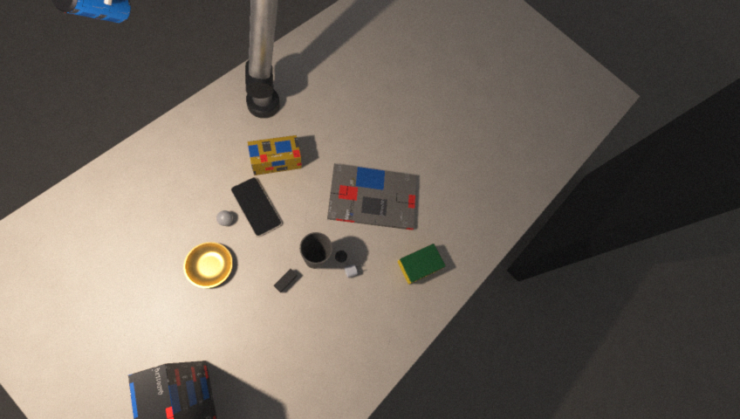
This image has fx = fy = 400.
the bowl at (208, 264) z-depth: 99.5cm
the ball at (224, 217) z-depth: 100.4cm
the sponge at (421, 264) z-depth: 104.5cm
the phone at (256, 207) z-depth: 105.7cm
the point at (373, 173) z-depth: 113.4cm
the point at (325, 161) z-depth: 114.0cm
